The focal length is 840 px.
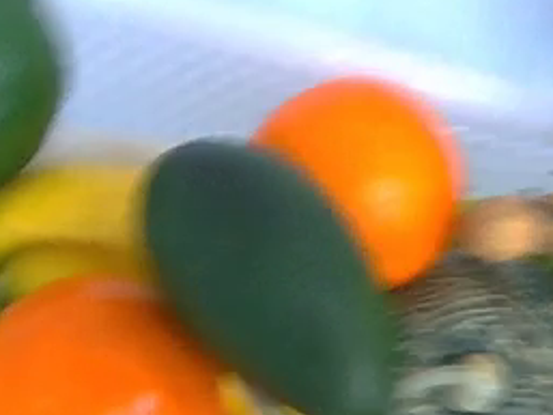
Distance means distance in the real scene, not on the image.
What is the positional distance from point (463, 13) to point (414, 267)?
18.3 cm

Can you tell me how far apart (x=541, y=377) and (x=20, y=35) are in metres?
0.200

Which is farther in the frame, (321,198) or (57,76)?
(57,76)

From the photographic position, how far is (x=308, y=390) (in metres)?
0.223

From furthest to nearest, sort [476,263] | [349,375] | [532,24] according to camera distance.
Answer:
[532,24], [476,263], [349,375]

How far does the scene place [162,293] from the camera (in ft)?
0.794

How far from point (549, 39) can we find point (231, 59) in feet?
0.619

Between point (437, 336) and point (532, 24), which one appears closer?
point (437, 336)

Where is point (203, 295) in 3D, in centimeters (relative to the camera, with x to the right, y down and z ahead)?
(-1.9, 2.4, 22.8)

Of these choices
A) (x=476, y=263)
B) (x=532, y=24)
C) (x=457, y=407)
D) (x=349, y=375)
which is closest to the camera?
(x=349, y=375)

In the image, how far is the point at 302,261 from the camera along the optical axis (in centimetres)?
22.3

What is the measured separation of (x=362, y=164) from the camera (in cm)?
27.3

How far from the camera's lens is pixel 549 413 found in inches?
10.37

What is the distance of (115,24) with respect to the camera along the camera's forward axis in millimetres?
316

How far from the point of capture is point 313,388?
22.2 centimetres

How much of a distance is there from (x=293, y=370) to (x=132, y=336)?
1.96 inches

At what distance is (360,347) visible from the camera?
22.2 cm

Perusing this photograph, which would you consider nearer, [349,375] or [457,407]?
[349,375]

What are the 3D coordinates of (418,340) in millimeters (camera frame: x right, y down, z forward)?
(49, 45, 283)

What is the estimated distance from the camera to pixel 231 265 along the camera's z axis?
224 mm

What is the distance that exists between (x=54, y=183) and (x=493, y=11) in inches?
9.44

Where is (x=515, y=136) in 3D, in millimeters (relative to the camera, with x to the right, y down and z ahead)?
(91, -28, 316)

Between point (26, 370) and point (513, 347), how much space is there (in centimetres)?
15.3
